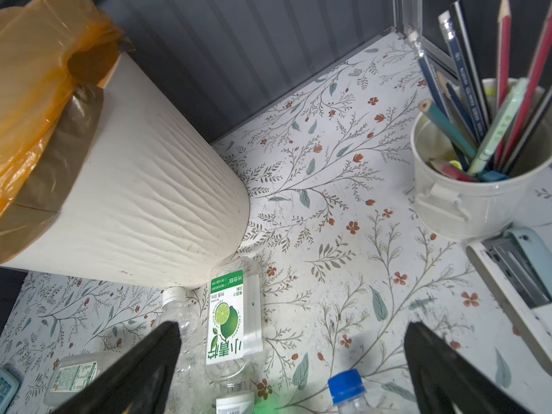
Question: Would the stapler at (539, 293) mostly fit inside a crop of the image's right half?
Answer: Yes.

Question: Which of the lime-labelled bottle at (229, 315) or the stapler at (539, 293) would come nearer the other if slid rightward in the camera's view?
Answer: The lime-labelled bottle.

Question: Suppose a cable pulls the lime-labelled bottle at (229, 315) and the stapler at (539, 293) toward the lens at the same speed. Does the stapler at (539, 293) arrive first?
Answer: Yes.

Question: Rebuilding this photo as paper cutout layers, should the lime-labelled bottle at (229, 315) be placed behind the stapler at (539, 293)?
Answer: Yes.

